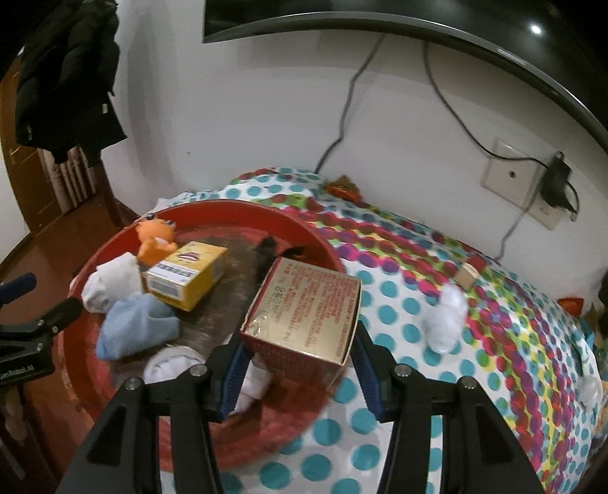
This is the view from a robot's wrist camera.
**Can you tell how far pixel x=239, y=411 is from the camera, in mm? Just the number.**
147

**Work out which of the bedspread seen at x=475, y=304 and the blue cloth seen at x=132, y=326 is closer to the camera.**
blue cloth

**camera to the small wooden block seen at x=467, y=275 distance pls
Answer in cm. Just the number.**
25.8

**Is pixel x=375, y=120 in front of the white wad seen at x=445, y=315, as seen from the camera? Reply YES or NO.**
NO.

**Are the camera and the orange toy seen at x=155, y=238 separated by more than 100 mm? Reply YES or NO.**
YES.

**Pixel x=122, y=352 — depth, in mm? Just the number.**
158

